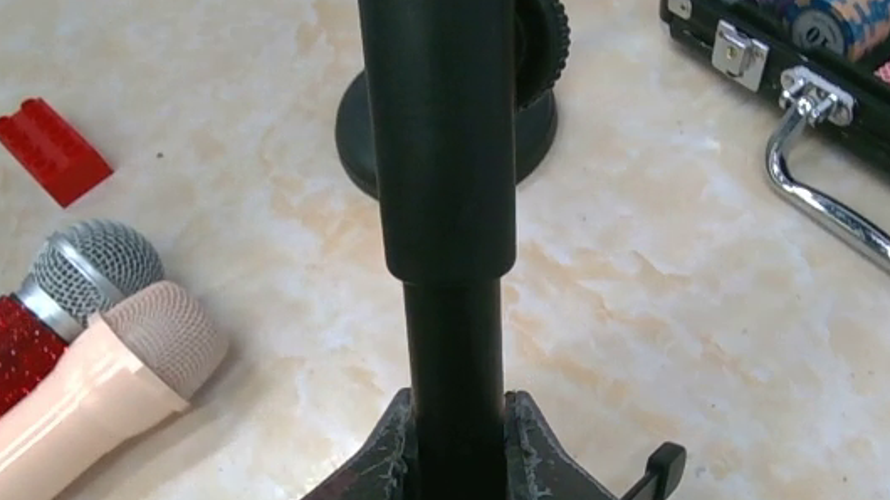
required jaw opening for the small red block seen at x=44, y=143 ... 32 mm
